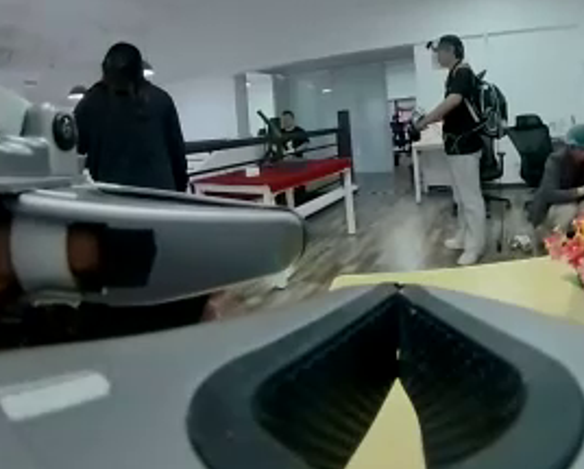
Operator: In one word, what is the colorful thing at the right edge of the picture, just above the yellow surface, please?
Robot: Flowers
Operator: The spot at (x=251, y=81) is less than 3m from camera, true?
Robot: no
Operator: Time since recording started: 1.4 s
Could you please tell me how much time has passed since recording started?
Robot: 1.4 seconds
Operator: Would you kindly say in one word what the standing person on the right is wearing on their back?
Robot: Backpack
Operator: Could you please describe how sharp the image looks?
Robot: The image is rather soft and blurry, with little fine detail.
